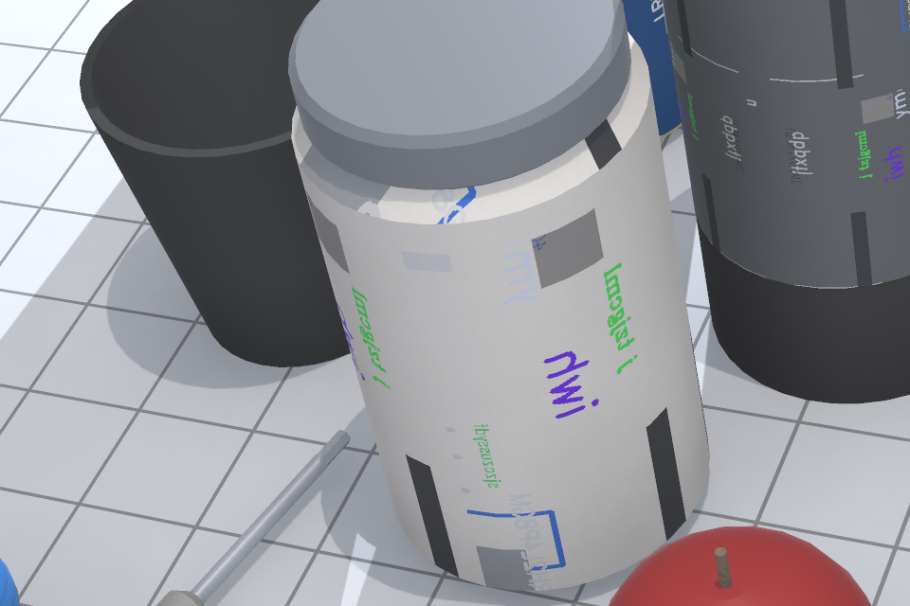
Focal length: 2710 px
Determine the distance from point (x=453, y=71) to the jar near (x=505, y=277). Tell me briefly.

approx 0.045 m

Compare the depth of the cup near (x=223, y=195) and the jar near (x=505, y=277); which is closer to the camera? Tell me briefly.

The jar is the nearer one.

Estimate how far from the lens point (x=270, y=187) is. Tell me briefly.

Estimated at 0.669 m.

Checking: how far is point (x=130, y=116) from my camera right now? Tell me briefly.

Looks like 0.712 m.

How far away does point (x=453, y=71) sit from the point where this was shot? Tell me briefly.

About 0.571 m from the camera.

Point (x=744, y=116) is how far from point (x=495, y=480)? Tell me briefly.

It comes to 0.102 m.

